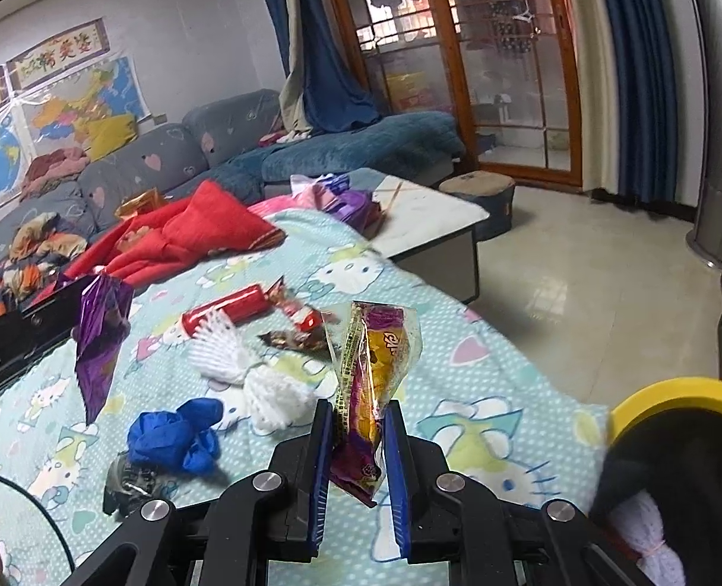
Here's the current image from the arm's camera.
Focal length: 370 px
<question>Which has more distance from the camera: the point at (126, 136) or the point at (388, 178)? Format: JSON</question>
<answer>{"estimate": "point at (126, 136)"}</answer>
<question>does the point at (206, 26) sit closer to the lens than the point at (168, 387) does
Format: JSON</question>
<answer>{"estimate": false}</answer>
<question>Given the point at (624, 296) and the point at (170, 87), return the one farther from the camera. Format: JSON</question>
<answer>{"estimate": "point at (170, 87)"}</answer>
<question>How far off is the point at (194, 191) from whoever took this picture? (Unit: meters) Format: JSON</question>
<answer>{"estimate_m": 2.14}</answer>
